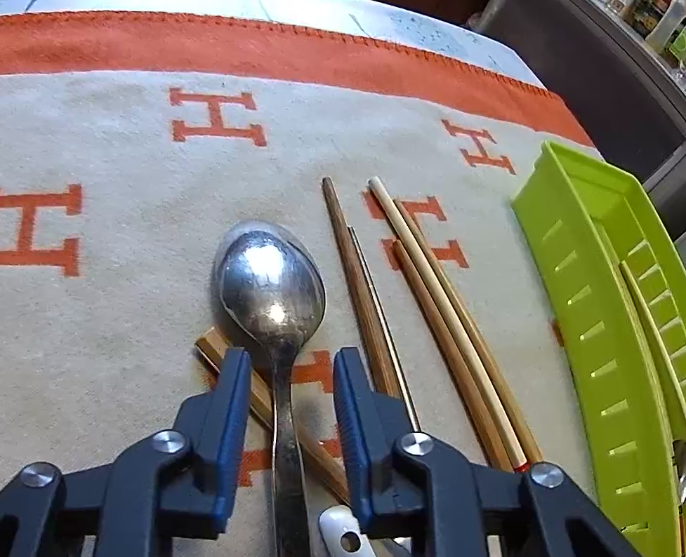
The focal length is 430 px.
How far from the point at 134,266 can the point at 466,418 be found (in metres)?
0.144

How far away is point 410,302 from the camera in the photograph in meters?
0.185

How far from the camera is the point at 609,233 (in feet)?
0.939

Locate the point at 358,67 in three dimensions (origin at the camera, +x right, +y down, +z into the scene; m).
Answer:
(0.014, -0.144, 0.273)

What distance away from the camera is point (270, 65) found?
23.9 centimetres

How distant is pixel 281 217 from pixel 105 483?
13.4 centimetres

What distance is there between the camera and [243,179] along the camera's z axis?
18.5 centimetres

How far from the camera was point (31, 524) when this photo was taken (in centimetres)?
4.8

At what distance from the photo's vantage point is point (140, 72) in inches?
7.81

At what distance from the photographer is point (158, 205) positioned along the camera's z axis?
16.2 cm

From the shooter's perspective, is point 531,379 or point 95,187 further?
point 531,379

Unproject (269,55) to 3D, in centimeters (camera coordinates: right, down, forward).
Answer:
(-4.4, -14.2, 24.6)

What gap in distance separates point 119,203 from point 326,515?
141 mm

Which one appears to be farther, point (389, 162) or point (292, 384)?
point (389, 162)

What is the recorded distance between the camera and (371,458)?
8.0cm

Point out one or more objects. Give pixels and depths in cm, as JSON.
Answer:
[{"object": "cream blanket", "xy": [7, 339], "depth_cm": 11.3}, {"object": "large metal spoon", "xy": [274, 287], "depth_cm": 14.6}, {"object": "lime green tray", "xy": [604, 339], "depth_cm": 18.3}]

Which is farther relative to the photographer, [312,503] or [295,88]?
[295,88]

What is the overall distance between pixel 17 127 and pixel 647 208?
0.392 meters
